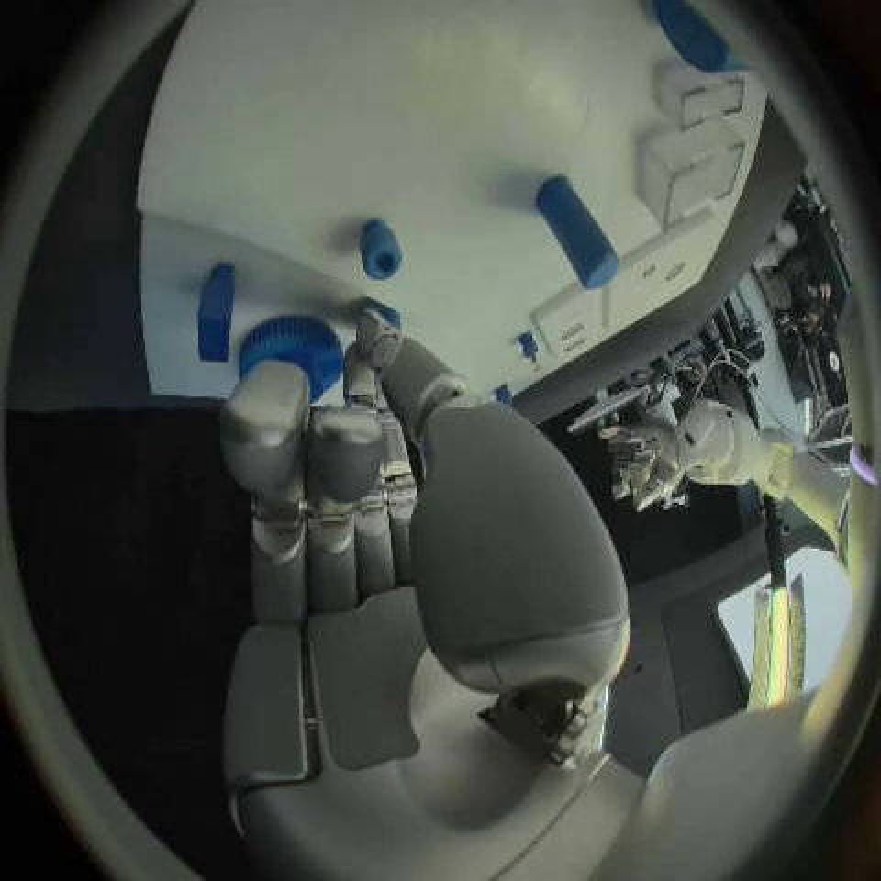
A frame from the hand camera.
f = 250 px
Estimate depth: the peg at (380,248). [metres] 0.064
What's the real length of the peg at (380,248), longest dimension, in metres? 0.018
